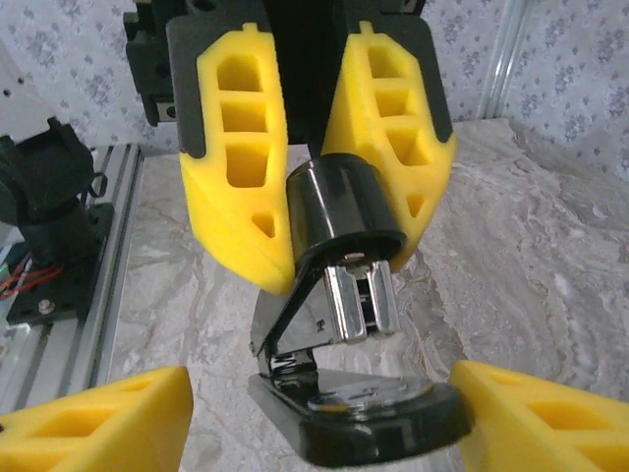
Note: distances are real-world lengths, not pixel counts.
<question>So how far is pixel column 157, row 365 from pixel column 508, row 219? Use a full sentence.</question>
<answer>From pixel column 157, row 365 to pixel column 508, row 219 it is 44.4 cm.</answer>
<question>How far is pixel column 157, row 365 from where the picture was taken? Use a full sentence.</question>
<answer>From the lens, pixel column 157, row 365 is about 32.8 cm away.</answer>
<question>How far is pixel column 434, row 455 from me, looking through this camera? Use a full sentence.</question>
<answer>The scene depth at pixel column 434, row 455 is 26.9 cm.</answer>
<question>camera to pixel column 481, row 163 distance pls
Use a full sentence.</question>
<answer>The depth of pixel column 481, row 163 is 62.6 cm.</answer>
<question>which one closer to camera, pixel column 508, row 219 or pixel column 343, row 39? Use a full sentence.</question>
<answer>Depth-wise, of pixel column 508, row 219 and pixel column 343, row 39, the nearer is pixel column 343, row 39.</answer>
<question>which is deeper pixel column 285, row 223 or pixel column 39, row 324
Use a full sentence.</question>
<answer>Comparing how far pixel column 285, row 223 and pixel column 39, row 324 are from the camera, the farther is pixel column 39, row 324.</answer>
